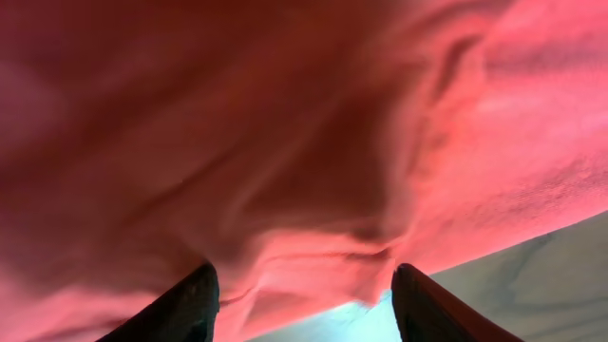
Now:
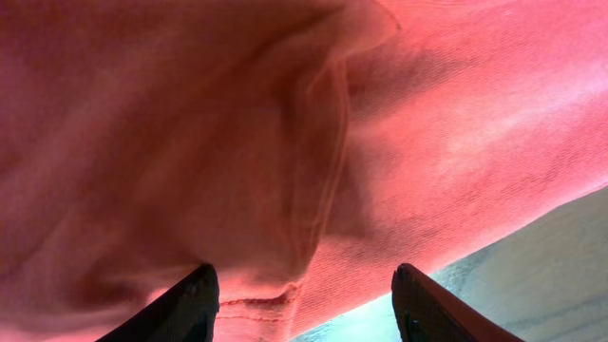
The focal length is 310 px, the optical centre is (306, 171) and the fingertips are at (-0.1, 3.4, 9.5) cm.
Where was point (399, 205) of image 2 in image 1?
[490, 181]
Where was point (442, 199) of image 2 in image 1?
[530, 180]
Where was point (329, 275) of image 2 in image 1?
[422, 239]
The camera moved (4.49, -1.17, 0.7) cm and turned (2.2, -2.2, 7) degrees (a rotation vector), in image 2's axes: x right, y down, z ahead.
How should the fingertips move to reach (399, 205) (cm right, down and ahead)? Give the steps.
Match in image 1: (490, 181)
Lens distortion: small
Corrected for the turn = (490, 181) rotated by (-2.2, 2.2, -7) degrees = (507, 169)
Parallax in x = 507 - 399 = 108 px
Pixels from centre = 507 - 306 = 201 px
Depth = (focal length · move right - pixels from centre · move ahead) / parallax = (310 · 4.49 - 201 · 0.7) / 108 = (1391.9 - 140.7) / 108 = 1251.2 / 108 = 11.6 cm
Right of the camera = (x - centre x) · depth / focal length = (399 - 306) · 11.6 / 310 = 3.5 cm
Down from the camera = (y - centre y) · depth / focal length = (205 - 171) · 11.6 / 310 = 1.3 cm
Offset = (right, down, depth) - fingertips = (3.5, 1.3, 11.6) - (-0.1, 3.4, 9.5) = (3.6, -2.1, 2.1) cm
Is that point where the fingertips would close? no
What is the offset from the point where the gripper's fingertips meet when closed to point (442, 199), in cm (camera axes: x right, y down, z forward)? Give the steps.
Match in image 1: (530, 180)
Lens distortion: small
Corrected for the turn = (530, 180) rotated by (-2.2, 2.2, -7) degrees = (549, 163)
Parallax in x = 549 - 442 = 107 px
Pixels from centre = 549 - 306 = 243 px
Depth = (focal length · move right - pixels from centre · move ahead) / parallax = (310 · 4.49 - 243 · 0.7) / 107 = (1391.9 - 170.1) / 107 = 1221.8 / 107 = 11.4 cm
Right of the camera = (x - centre x) · depth / focal length = (442 - 306) · 11.4 / 310 = 5.0 cm
Down from the camera = (y - centre y) · depth / focal length = (199 - 171) · 11.4 / 310 = 1.0 cm
Offset = (right, down, depth) - fingertips = (5.0, 1.0, 11.4) - (-0.1, 3.4, 9.5) = (5.1, -2.4, 1.9) cm
Is that point where the fingertips would close? no
